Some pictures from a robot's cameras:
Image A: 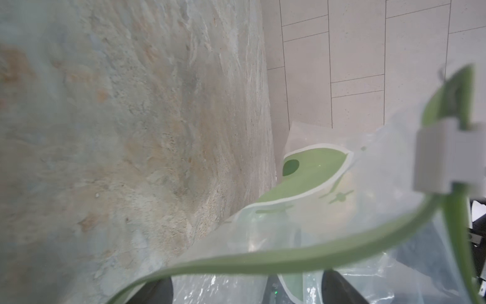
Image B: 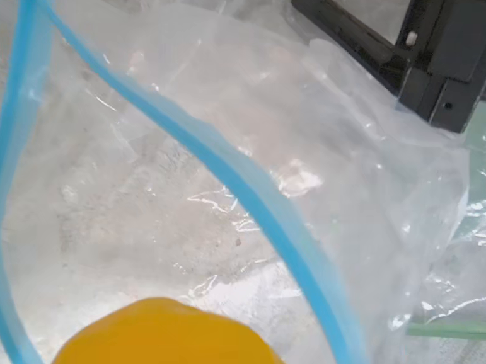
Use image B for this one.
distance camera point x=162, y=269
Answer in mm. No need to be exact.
229 mm.
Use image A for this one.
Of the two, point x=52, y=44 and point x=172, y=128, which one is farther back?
Point x=172, y=128.
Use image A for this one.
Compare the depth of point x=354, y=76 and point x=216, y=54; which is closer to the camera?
Point x=216, y=54.
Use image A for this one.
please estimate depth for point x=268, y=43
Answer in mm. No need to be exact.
584 mm.
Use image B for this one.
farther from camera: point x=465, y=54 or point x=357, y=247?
Point x=357, y=247.
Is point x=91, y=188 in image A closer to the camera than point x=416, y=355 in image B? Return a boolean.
True
